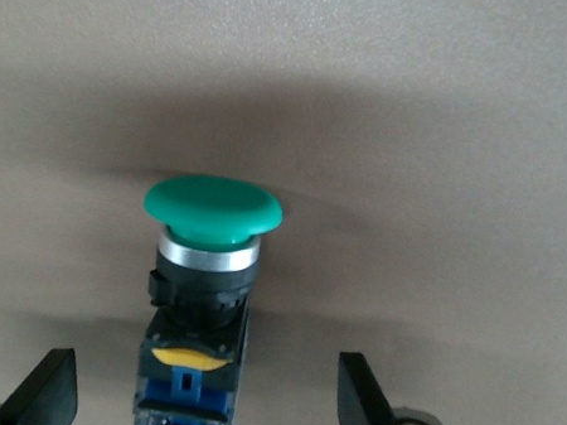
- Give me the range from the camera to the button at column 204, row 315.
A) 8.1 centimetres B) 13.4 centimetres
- B
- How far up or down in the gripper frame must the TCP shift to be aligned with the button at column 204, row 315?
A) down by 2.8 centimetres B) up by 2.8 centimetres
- B
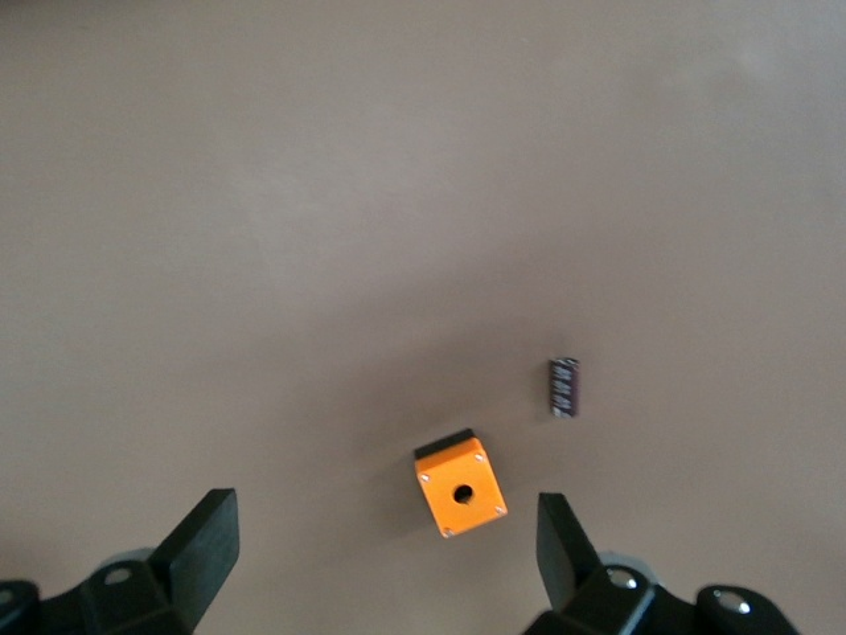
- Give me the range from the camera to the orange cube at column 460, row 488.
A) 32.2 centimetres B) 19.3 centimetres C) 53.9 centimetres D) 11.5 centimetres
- C
